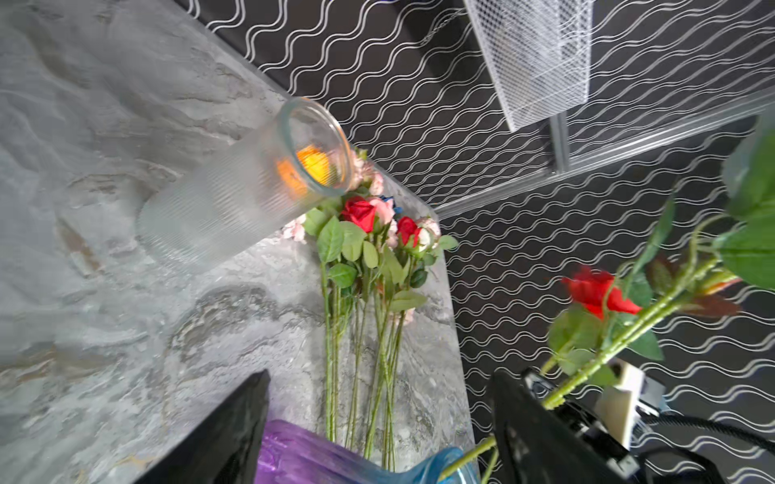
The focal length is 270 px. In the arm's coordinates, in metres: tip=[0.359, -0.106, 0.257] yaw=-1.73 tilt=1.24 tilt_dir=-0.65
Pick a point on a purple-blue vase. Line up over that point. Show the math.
Purple-blue vase: at (300, 457)
Where the gripper would land: (128, 390)
Gap right in the image ~ 0.104 m
Gap up in the image ~ -0.046 m
Image right, in the arm's axes = (cos(yaw), sin(yaw)) = (cos(-1.73), sin(-1.73)) = (-0.159, -0.987)
Image up, in the arm's axes = (-sin(yaw), cos(yaw)) = (0.987, -0.159)
Move = gap right * image right + gap up * image up = 0.104 * (-0.159, -0.987) + (-0.046) * (0.987, -0.159) = (-0.062, -0.095) m
Target = tip + move = (0.359, -0.106) + (-0.062, -0.095) = (0.297, -0.201) m
Length of the move = sqrt((-0.062)**2 + (-0.095)**2) = 0.113 m
Lined up to begin with (within 0.02 m)? 0.113 >= 0.02, so no
